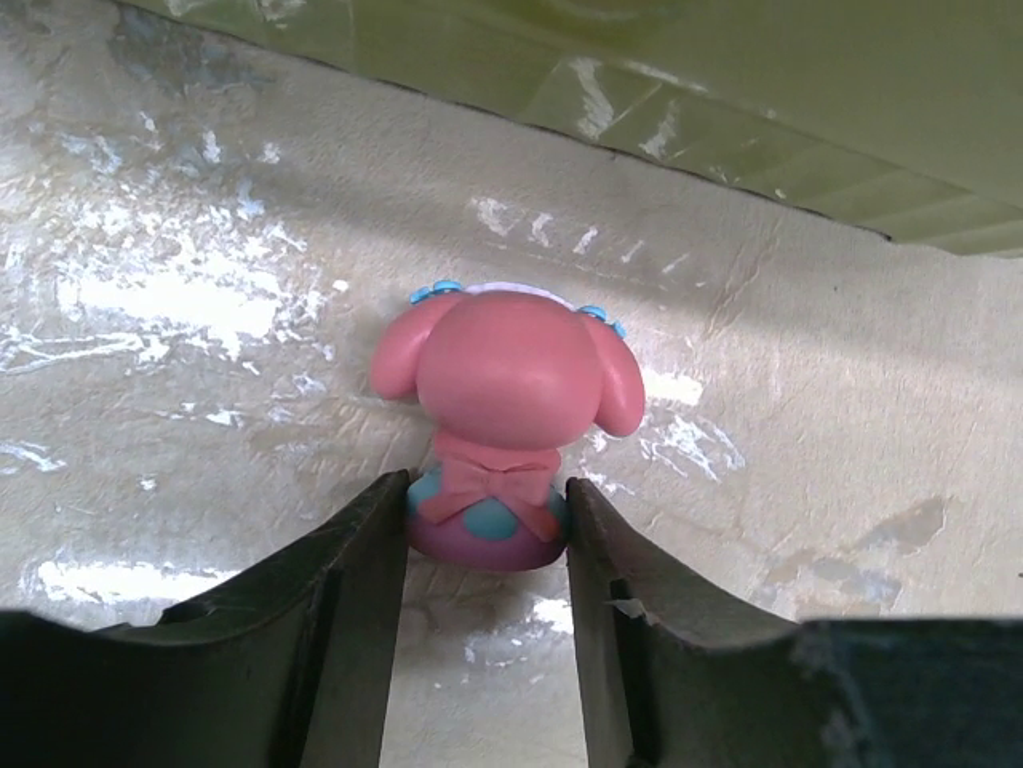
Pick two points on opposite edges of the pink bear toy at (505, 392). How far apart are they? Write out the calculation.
True size ≈ 6.0 cm
Edges: (454, 562), (537, 289)
Size in the image = √((537 - 454)² + (562 - 289)²) = 285 px
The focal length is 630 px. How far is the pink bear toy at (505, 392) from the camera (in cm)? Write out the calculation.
Depth = focal length · true size / size in the image = 630 · 6.0 / 285 = 13.3 cm
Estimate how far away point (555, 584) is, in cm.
16.2
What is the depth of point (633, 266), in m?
0.17
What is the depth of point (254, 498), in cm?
14.4
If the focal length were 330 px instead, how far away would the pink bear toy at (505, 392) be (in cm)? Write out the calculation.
Depth = focal length · true size / size in the image = 330 · 6.0 / 285 = 6.9 cm
